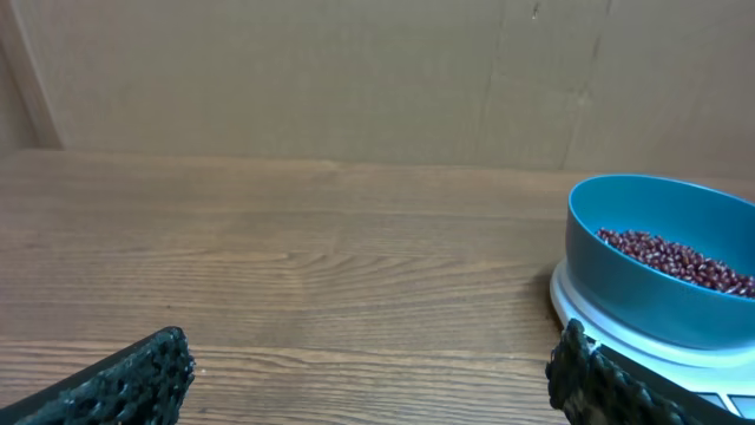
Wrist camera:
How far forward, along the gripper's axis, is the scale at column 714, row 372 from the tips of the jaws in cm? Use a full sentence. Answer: Ignoring sideways offset, the scale is ahead of the fingertips along the gripper's axis by 11.9 cm.
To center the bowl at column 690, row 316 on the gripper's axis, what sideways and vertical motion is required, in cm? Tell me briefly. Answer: Move the gripper 19.3 cm right and 8.8 cm down.
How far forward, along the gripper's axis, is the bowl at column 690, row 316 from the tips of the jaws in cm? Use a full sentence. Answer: Ignoring sideways offset, the bowl is ahead of the fingertips along the gripper's axis by 11.2 cm.
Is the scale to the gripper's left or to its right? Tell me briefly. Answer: The scale is positioned to the gripper's right.
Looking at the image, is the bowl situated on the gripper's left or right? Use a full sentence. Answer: In the photo, the bowl is found to the right of the gripper.
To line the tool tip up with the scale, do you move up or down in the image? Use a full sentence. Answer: Judging by the wrist camera, the tool tip reaches alignment with the scale by moving down.
